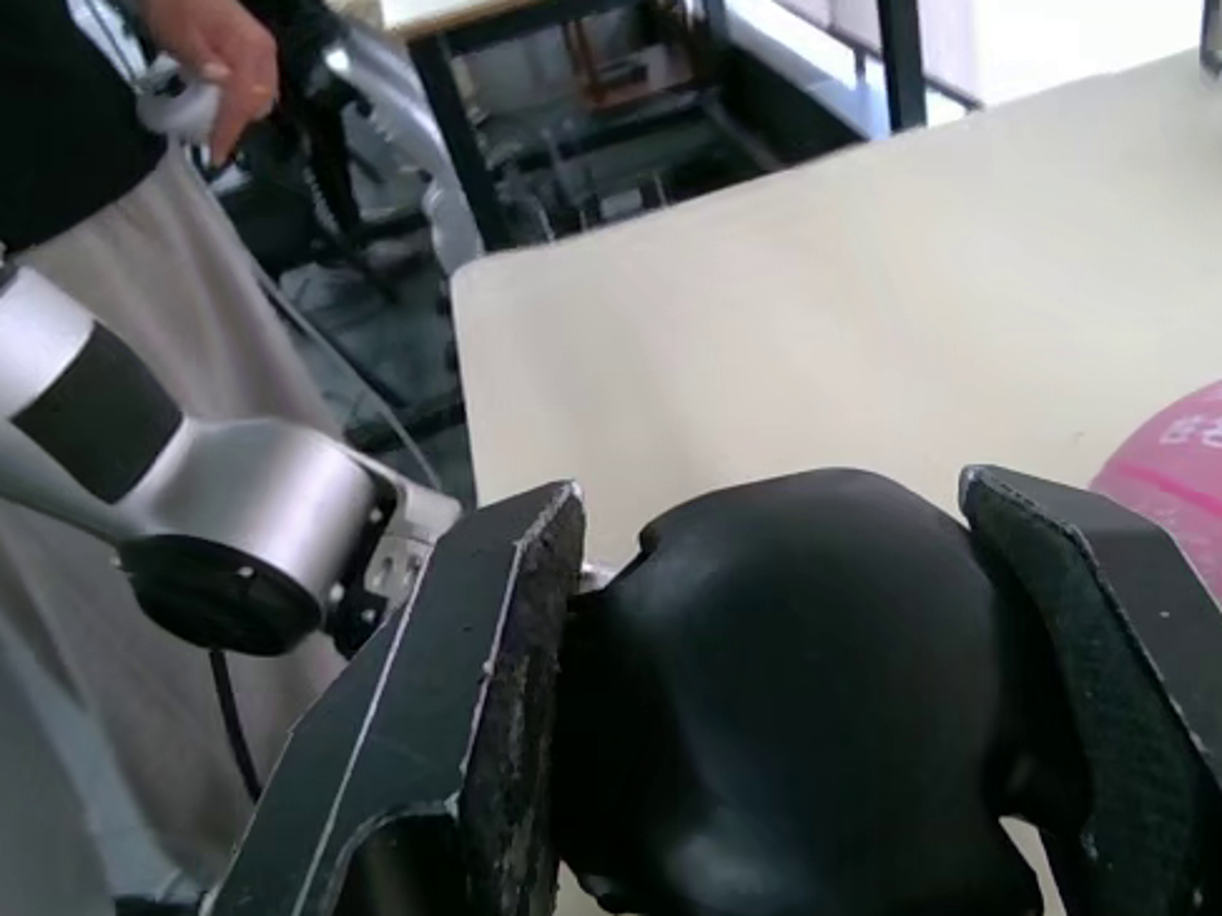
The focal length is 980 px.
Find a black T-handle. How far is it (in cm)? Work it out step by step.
Position in the image: (789, 764)
Opposite edges: (556, 808), (1045, 684)
Apparent span = √((1045 - 556)² + (808 - 684)²) = 504 px
Real span ≈ 4.0 cm
Depth = focal length × real span / apparent span = 980 × 4.0 / 504 = 7.8 cm
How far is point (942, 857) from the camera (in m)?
0.069
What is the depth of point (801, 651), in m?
0.074
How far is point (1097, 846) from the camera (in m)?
0.070
